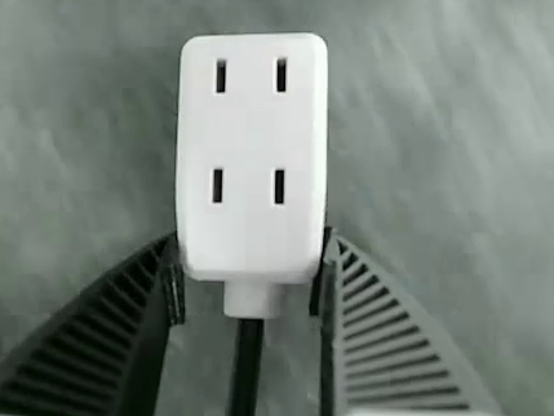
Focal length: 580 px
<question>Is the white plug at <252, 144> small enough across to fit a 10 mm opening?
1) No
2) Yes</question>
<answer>1</answer>
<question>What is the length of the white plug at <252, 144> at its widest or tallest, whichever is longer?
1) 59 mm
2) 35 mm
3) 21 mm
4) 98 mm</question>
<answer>1</answer>
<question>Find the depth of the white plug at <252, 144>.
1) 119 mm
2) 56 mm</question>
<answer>1</answer>
